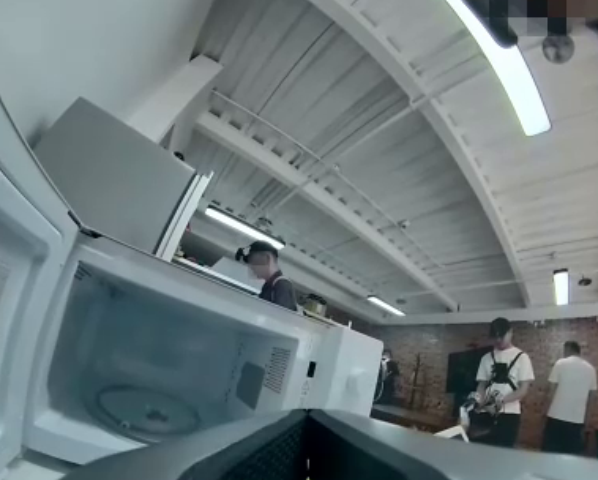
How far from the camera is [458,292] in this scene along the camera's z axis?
11.093 ft

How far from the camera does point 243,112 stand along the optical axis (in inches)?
83.96

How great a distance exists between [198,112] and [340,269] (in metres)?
3.051

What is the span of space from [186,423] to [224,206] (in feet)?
11.146

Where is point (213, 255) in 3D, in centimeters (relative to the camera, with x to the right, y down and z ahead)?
(-134.0, 20.5, 369.6)

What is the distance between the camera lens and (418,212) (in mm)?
2477

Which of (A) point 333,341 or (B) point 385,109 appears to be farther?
(B) point 385,109

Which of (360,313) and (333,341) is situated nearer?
(333,341)

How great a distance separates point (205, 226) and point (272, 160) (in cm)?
174.5

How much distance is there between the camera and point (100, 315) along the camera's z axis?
0.338m

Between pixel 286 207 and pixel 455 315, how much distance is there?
328.5 centimetres

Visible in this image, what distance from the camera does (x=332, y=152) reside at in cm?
223.0

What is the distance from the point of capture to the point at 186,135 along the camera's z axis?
2060mm

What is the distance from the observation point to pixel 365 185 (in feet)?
7.998

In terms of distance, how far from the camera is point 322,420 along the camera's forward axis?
80 mm

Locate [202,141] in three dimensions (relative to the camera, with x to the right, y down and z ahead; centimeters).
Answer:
(-100.4, -106.5, 247.3)

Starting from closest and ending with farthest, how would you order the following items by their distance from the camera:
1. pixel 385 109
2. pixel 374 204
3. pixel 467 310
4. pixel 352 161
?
pixel 385 109, pixel 352 161, pixel 374 204, pixel 467 310

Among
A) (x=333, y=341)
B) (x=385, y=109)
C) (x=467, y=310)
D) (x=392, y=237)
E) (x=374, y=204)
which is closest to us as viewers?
(x=333, y=341)

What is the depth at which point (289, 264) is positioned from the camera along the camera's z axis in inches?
154.39

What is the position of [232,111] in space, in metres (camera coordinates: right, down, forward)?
(-0.602, -1.190, 2.138)

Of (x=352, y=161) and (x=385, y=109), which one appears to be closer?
(x=385, y=109)

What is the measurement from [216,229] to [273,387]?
3.614 metres

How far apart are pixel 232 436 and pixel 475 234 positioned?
3.117 metres
